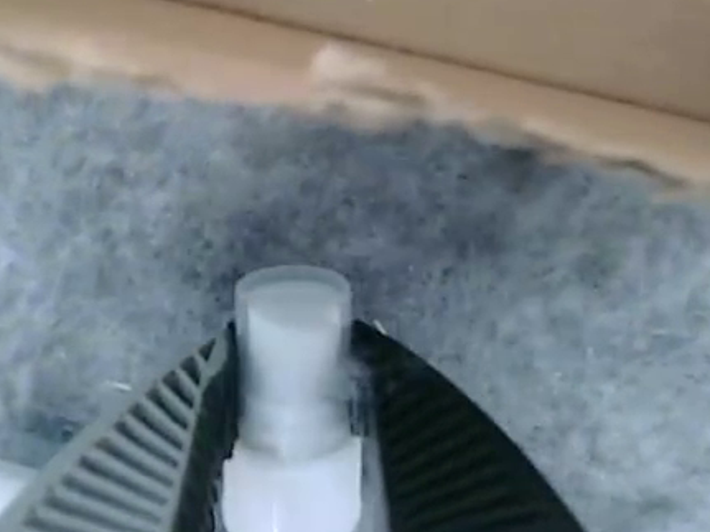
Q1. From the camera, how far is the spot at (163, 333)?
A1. 12.6 centimeters

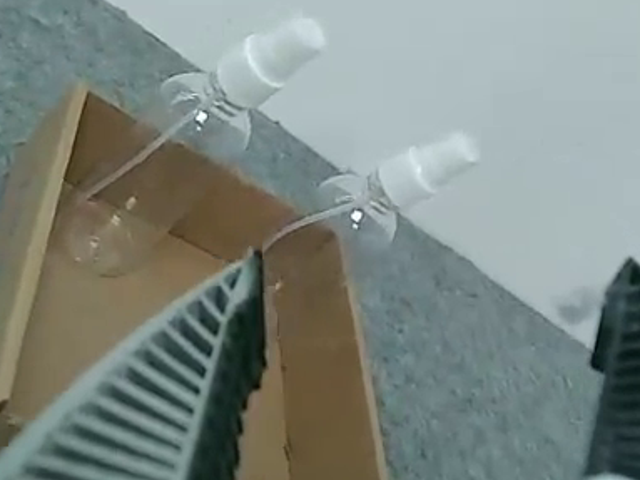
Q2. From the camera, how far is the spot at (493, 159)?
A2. 57.1 centimeters

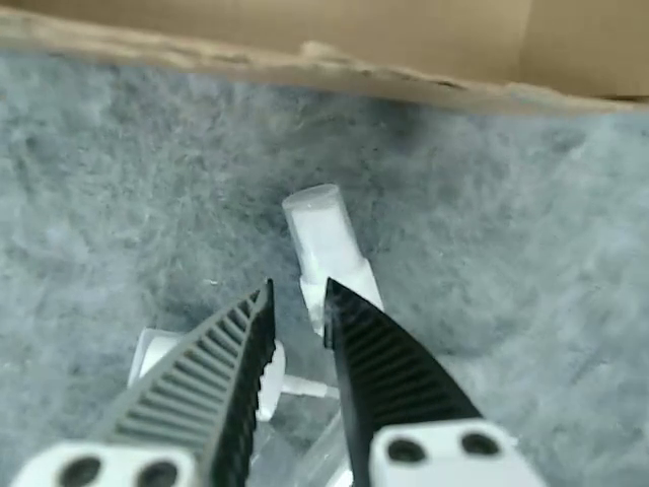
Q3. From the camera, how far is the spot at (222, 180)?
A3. 13.5 centimeters

